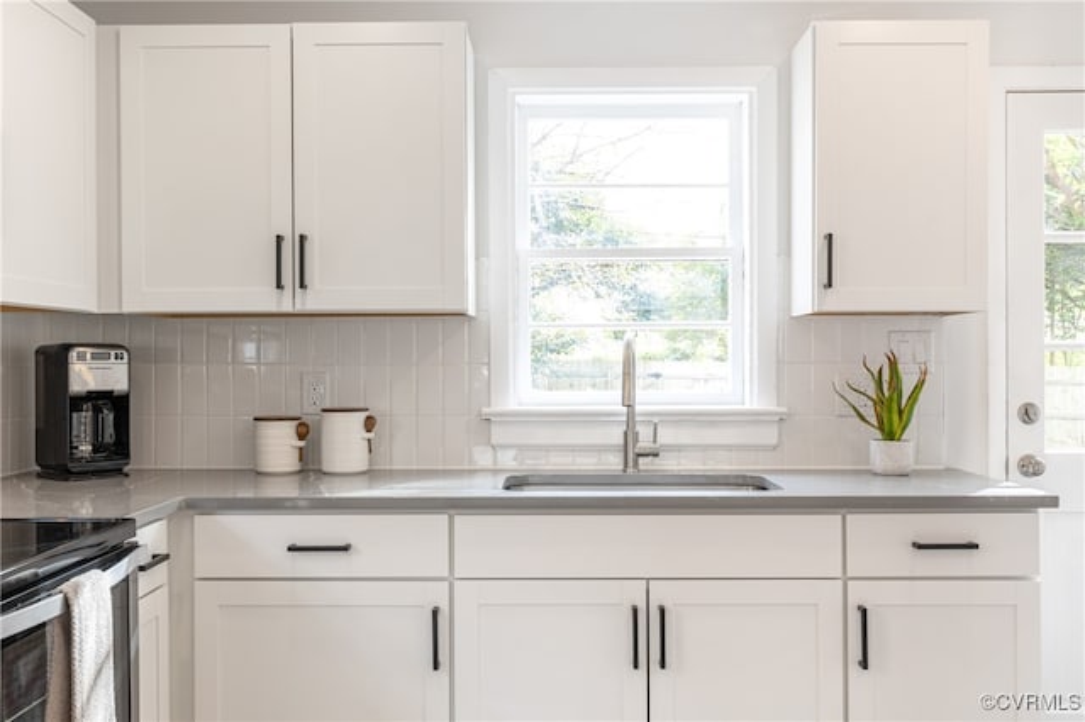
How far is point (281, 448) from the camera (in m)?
2.53
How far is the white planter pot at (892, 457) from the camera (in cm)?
245.9
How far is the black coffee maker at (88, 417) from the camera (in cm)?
237.1
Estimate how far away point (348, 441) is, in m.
2.52
